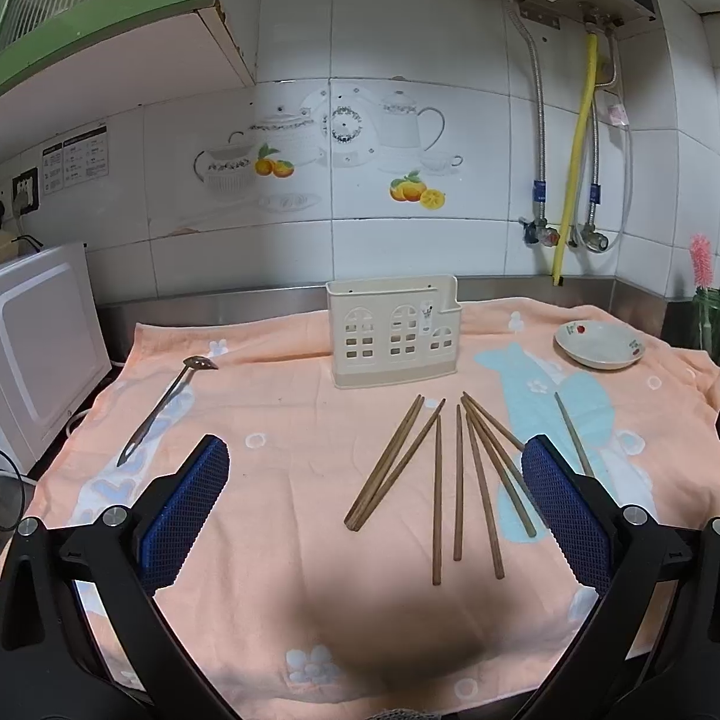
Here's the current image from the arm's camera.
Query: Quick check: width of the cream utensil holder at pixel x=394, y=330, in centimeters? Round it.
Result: 19 centimeters.
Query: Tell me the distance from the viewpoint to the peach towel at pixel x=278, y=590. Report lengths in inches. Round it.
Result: 9 inches.
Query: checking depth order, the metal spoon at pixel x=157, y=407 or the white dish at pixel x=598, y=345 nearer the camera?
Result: The metal spoon.
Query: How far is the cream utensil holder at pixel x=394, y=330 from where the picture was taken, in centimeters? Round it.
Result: 50 centimeters.
